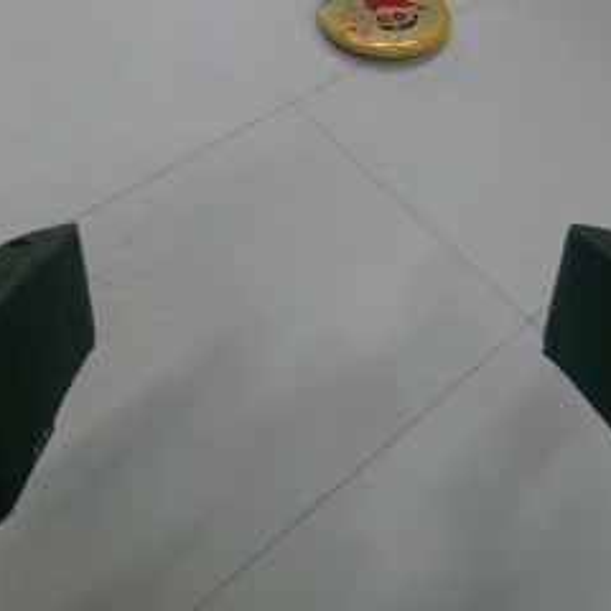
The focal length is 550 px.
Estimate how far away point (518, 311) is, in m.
0.135
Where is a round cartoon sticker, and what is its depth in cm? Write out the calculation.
Location: (385, 29)
Opposite edges: (324, 29), (449, 29)
Apparent span = 449 - 324 = 125 px
Physical span ~ 4.0 cm
Distance from the camera = focal length * physical span / apparent span = 550 * 4.0 / 125 = 17.6 cm
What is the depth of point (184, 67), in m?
0.173
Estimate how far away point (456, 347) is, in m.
0.130
